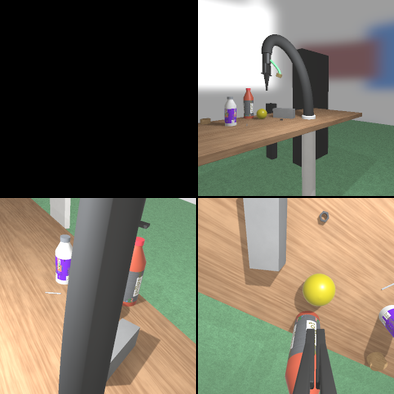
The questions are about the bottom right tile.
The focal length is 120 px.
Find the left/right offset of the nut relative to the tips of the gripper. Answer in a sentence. The left/right gap between the gripper fingers and the nut measures 19mm to the right.
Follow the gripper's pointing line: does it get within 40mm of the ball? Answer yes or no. yes
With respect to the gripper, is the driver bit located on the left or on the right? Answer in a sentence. Measured against the claw, the driver bit lies right.
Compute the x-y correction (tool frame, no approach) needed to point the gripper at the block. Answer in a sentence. To center the block on the tool axis, the gripper moves 72mm to the left and 102mm up.
